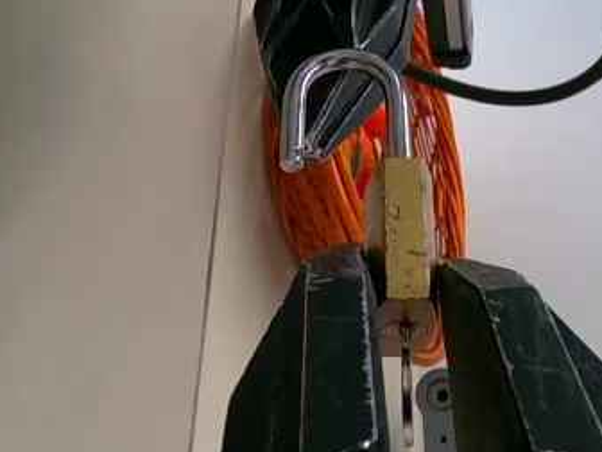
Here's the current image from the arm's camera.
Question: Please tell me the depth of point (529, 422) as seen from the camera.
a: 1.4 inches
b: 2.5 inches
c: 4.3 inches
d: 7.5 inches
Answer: b: 2.5 inches

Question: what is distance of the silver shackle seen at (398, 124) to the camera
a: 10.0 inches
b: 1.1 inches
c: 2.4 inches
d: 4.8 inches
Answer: d: 4.8 inches

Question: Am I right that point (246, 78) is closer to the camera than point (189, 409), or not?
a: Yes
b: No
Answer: b: No

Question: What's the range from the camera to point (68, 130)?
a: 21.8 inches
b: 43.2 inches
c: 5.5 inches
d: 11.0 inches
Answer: d: 11.0 inches

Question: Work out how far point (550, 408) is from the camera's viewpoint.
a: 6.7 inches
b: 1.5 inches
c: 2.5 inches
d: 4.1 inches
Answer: c: 2.5 inches

